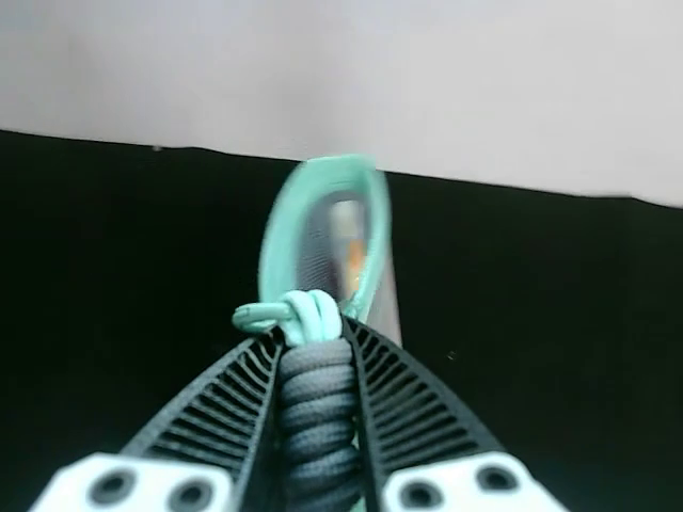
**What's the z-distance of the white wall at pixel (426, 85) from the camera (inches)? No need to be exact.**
16

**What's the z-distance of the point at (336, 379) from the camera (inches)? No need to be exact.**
5

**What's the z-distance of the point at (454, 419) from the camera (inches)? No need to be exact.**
4

